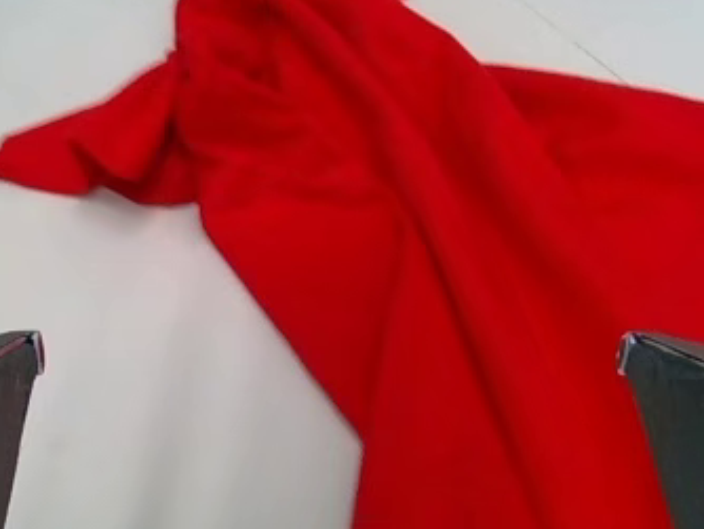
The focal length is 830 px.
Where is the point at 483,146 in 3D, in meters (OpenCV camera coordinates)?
(0.044, -0.040, 0.285)

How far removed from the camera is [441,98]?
1.023ft

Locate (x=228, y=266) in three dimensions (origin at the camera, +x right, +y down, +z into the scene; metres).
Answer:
(-0.045, 0.001, 0.301)

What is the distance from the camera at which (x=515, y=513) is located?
22.0cm

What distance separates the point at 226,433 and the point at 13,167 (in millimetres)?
157

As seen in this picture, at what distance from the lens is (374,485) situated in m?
0.227

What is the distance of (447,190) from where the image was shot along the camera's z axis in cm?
28.2

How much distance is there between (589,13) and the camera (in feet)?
1.292

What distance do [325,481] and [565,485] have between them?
6.9 cm

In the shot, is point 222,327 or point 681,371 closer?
point 681,371

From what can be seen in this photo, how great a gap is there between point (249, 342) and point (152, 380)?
3.5 cm

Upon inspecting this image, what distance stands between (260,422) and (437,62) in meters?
0.154

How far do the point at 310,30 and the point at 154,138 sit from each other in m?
0.076

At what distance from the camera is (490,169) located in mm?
280

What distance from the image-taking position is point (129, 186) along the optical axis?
32.1cm

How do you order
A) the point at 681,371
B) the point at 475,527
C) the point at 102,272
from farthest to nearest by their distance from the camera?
the point at 102,272, the point at 475,527, the point at 681,371

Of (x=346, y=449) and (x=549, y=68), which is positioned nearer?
(x=346, y=449)

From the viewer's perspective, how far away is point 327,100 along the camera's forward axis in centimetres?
32.4

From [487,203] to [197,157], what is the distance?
117mm

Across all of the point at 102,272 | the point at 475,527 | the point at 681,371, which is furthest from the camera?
the point at 102,272

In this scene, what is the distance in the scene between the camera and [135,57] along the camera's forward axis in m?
0.385

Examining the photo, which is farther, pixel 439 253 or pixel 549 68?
pixel 549 68

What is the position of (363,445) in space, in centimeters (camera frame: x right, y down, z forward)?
(0.3, 5.2, 23.6)
